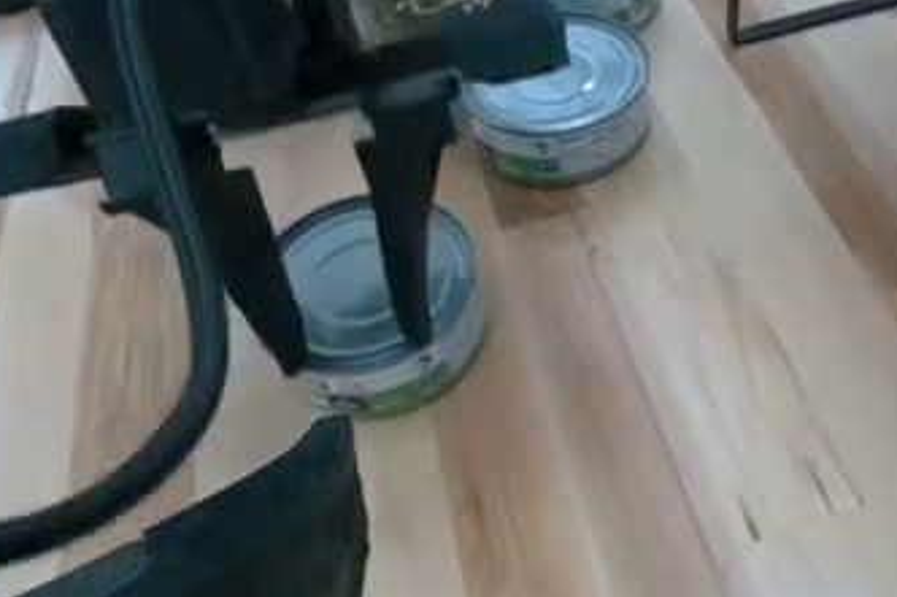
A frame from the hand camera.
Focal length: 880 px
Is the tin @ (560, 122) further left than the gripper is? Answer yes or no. yes
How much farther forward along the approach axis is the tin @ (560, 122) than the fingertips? 28.0 cm
